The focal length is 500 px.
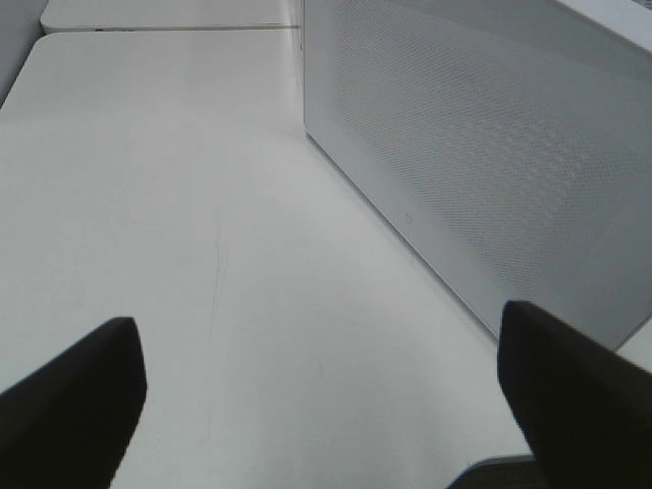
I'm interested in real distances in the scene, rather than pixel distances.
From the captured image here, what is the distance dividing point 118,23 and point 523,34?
2.047ft

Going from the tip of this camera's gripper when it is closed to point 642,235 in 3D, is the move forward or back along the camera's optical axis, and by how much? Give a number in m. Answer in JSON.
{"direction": "forward", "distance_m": 0.129}

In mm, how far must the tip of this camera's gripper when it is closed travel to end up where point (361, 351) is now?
285

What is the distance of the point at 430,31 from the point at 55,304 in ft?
1.18

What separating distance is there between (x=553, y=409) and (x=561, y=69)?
0.671 ft

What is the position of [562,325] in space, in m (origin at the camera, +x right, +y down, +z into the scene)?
(0.049, 0.021, 0.105)

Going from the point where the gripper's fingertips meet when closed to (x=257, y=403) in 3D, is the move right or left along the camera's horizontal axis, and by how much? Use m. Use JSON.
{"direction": "left", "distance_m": 0.048}

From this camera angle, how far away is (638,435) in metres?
0.07

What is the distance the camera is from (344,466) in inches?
13.40

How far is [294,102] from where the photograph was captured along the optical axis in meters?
0.60

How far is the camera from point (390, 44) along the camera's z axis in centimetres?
36.6

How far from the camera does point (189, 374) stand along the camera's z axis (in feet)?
1.25

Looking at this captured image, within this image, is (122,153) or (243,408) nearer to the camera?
(243,408)

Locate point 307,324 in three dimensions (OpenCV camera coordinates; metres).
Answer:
(-0.014, 0.083, 0.410)

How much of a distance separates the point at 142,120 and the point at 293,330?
32.3cm

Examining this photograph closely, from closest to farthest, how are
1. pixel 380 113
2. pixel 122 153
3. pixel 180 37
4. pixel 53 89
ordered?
pixel 380 113
pixel 122 153
pixel 53 89
pixel 180 37

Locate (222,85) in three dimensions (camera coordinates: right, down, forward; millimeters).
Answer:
(-126, -170, 626)

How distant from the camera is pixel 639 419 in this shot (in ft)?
0.24

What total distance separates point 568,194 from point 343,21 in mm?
230

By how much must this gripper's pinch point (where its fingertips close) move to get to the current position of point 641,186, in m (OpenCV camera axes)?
(0.150, -0.048, 0.119)

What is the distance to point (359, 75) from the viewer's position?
42.0 centimetres

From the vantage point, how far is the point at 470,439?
35.3 centimetres

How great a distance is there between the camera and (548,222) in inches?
11.87

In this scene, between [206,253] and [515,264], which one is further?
[206,253]

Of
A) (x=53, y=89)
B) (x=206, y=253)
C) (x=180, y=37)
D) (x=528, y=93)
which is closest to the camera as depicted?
(x=528, y=93)

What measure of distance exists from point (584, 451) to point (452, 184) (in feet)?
0.95

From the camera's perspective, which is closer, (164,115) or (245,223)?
(245,223)
